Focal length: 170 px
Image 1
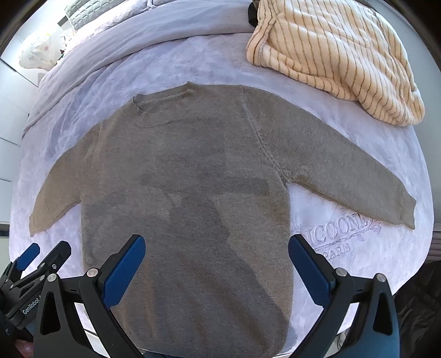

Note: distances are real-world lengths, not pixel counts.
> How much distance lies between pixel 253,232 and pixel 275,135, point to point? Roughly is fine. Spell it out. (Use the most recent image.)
sixteen centimetres
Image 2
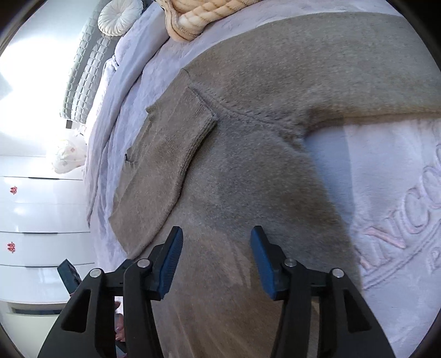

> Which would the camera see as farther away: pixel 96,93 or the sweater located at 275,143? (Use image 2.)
pixel 96,93
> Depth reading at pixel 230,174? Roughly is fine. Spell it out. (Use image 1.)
twenty-six centimetres
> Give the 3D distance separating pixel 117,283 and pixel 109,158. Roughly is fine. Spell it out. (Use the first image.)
thirty centimetres
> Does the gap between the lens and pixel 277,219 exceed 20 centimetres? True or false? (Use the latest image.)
false
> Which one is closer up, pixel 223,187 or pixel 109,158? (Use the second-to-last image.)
pixel 223,187
